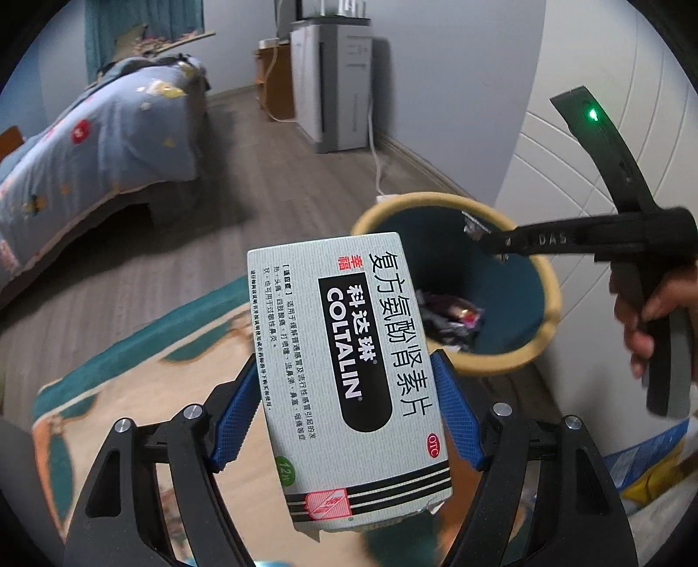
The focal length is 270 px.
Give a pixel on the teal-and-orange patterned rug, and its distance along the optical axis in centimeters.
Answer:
(130, 362), 20.8 centimeters

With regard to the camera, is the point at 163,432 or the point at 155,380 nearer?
the point at 163,432

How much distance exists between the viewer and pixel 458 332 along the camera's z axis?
41.6 centimetres

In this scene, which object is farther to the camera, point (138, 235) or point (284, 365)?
point (138, 235)

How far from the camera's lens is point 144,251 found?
65.7 cm

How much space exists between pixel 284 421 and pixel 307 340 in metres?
0.032

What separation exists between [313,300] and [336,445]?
5.7cm

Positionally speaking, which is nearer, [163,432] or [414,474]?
[163,432]

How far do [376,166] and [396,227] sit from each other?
713 mm

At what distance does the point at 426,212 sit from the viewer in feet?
1.163

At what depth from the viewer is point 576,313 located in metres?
0.335

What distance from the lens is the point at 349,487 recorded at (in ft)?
0.267

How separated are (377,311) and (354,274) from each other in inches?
0.72

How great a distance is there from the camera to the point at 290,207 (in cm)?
77.2

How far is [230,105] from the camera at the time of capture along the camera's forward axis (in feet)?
6.078

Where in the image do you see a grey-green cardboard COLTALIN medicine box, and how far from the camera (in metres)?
(349, 383), 0.097 metres

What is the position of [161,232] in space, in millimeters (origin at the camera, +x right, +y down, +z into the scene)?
(-616, -181, 709)

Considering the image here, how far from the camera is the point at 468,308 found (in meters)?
0.435

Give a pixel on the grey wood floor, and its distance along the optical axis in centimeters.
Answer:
(270, 183), 86.4 centimeters

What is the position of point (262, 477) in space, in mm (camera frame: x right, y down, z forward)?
(-70, 152, 167)
